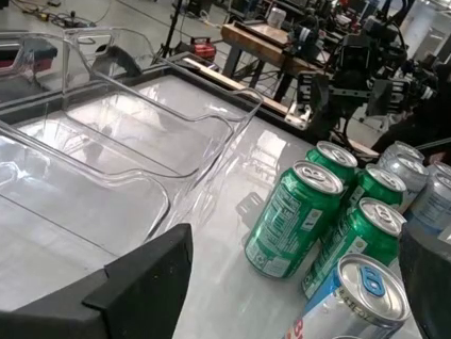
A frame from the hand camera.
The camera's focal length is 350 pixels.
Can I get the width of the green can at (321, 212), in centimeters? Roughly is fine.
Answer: 6 centimeters.
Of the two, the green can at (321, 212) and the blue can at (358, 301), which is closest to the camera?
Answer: The blue can.
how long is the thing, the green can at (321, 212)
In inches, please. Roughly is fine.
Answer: 5 inches.
